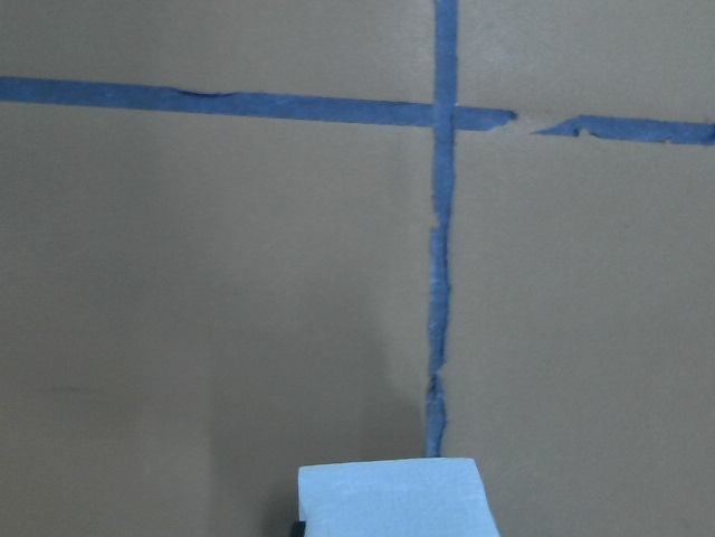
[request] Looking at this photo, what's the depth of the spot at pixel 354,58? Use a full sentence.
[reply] Relative to the camera, the spot at pixel 354,58 sits at a depth of 22 cm.
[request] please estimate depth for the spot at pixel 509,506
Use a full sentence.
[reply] The camera sees the spot at pixel 509,506 at a depth of 21 cm.
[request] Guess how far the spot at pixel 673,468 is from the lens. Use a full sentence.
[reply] Seen from the camera, the spot at pixel 673,468 lies at a depth of 22 cm.
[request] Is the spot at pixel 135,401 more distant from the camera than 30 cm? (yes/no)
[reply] no
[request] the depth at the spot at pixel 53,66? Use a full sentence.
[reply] The spot at pixel 53,66 appears at a camera distance of 21 cm.
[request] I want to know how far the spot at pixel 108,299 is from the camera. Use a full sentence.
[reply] The camera sees the spot at pixel 108,299 at a depth of 20 cm.
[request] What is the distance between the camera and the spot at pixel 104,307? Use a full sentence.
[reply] Along the camera's viewing axis, the spot at pixel 104,307 is 20 cm out.
